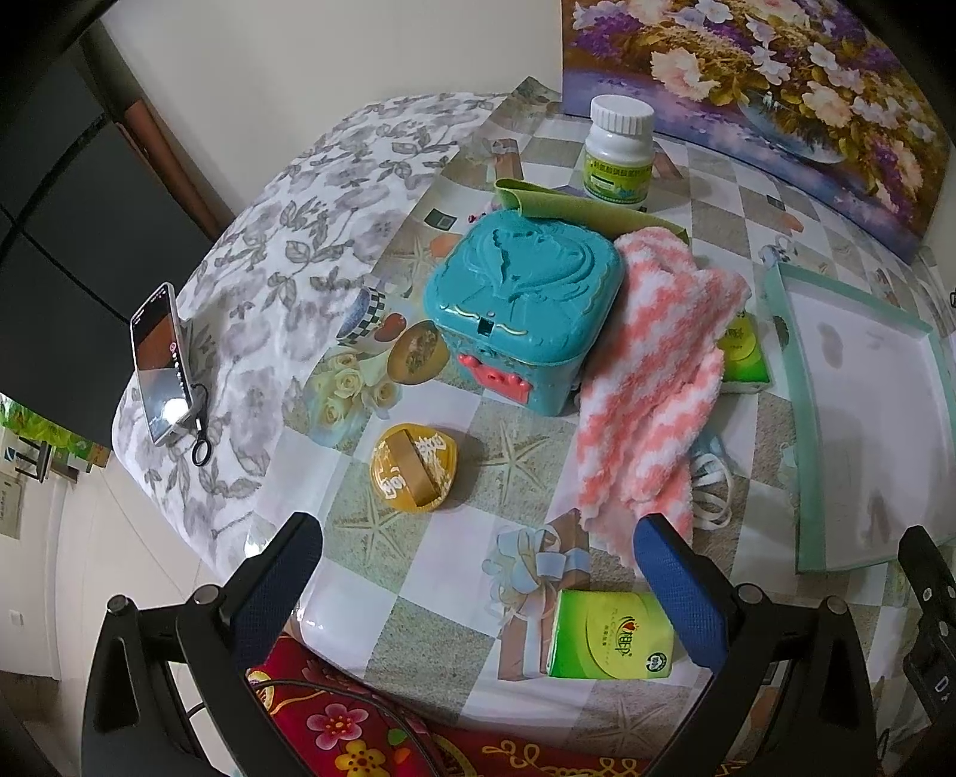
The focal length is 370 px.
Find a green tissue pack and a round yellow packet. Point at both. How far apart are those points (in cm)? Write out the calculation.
Green tissue pack: at (609, 635), depth ≈ 14.5 cm
Round yellow packet: at (413, 465), depth ≈ 20.1 cm
Gap in the image plane ≈ 12.7 cm
Depth gap = 20.1 − 14.5 = 5.6 cm
Total distance = √(gap in the image plane² + depth gap²) = √(12.7² + 5.6²) = 13.9 cm
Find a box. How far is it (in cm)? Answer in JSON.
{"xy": [523, 295], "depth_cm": 15.0}
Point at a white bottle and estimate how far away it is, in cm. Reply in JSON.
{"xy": [619, 147], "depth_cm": 21.1}
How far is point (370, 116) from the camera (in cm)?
44.9
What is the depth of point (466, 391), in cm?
23.4
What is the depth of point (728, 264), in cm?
24.0
